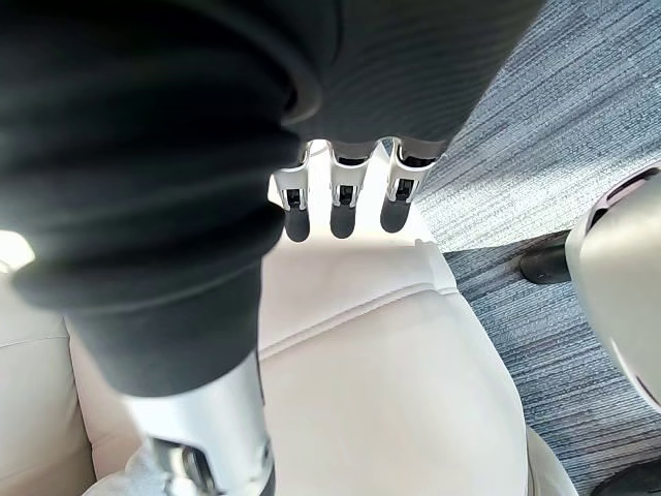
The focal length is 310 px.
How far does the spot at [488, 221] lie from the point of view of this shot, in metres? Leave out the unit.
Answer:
0.530
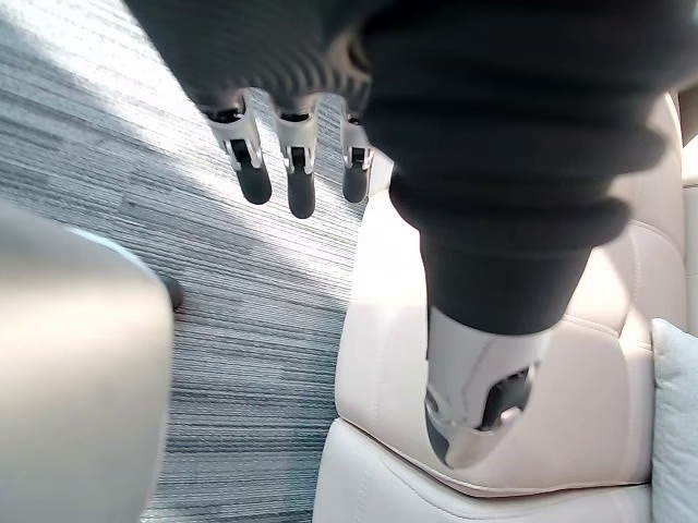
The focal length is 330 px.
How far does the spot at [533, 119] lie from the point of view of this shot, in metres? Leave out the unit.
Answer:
0.057
